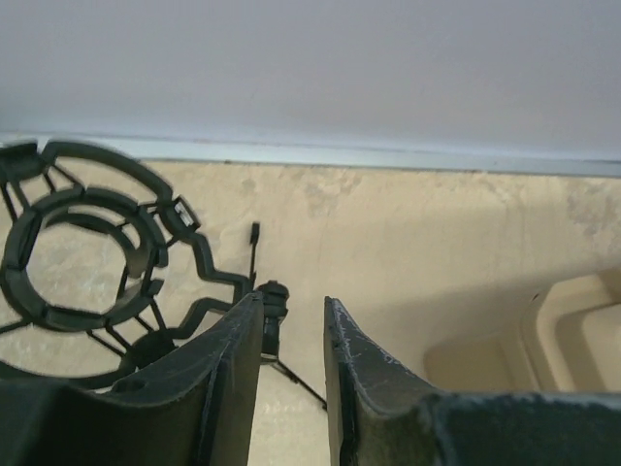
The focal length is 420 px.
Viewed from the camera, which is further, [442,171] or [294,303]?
[442,171]

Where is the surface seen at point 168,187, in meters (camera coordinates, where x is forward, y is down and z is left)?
(0.187, -0.020, 0.063)

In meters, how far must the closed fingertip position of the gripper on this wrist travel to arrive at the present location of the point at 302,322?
0.256

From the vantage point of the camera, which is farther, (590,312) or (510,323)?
(510,323)

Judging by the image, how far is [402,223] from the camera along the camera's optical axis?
46.2 centimetres

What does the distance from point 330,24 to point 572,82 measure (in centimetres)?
26.3

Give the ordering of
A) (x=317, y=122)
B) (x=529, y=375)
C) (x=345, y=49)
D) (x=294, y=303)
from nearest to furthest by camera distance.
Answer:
(x=529, y=375)
(x=345, y=49)
(x=294, y=303)
(x=317, y=122)

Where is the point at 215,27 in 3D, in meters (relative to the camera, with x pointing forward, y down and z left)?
(0.311, -0.153, 0.070)

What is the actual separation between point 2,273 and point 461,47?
13.99 inches

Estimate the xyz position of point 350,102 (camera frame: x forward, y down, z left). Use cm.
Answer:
(41.0, -12.8, -4.0)

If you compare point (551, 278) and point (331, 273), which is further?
point (551, 278)

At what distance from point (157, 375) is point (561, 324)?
0.237 m

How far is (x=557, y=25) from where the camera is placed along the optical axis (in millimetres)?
335

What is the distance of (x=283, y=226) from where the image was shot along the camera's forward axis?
427 millimetres

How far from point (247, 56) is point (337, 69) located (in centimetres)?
7.8

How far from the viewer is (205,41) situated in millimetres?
322

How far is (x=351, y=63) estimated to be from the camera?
358 millimetres

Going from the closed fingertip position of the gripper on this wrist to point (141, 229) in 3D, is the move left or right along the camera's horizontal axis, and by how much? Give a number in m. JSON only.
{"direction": "left", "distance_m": 0.062}

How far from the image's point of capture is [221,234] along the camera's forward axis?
0.409 m

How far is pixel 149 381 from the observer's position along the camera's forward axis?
74mm

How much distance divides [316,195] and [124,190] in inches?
7.51

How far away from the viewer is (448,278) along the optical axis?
1.485 ft

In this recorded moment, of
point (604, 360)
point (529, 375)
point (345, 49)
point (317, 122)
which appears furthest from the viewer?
point (317, 122)

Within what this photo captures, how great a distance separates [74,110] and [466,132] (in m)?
0.412

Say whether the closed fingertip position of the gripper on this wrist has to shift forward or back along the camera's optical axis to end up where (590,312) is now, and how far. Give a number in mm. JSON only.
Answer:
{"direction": "forward", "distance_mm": 82}

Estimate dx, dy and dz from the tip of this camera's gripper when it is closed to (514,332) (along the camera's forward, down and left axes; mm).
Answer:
(109, 37, -134)

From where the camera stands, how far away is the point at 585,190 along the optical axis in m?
0.548
